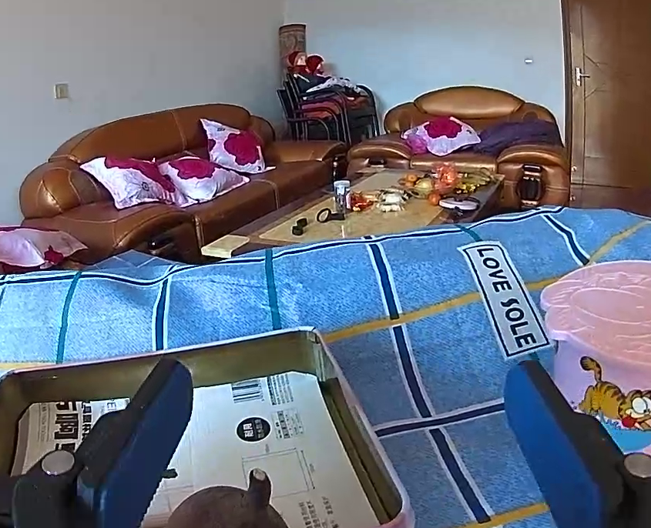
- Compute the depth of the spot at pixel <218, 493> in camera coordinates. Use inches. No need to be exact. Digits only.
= 6
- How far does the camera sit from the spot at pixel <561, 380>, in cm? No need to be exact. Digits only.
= 20
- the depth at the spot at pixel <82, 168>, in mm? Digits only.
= 2207
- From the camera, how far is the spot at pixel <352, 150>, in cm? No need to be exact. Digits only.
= 343
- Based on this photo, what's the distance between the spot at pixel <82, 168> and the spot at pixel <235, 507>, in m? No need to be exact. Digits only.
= 2.46
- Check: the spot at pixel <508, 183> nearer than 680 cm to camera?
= yes
